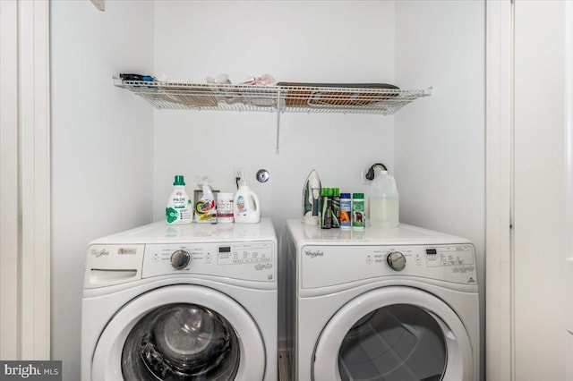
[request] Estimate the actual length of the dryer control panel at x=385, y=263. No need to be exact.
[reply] 0.6 m
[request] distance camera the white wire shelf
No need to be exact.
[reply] 1.5 m
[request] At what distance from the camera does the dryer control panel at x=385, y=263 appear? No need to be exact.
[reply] 1.1 m
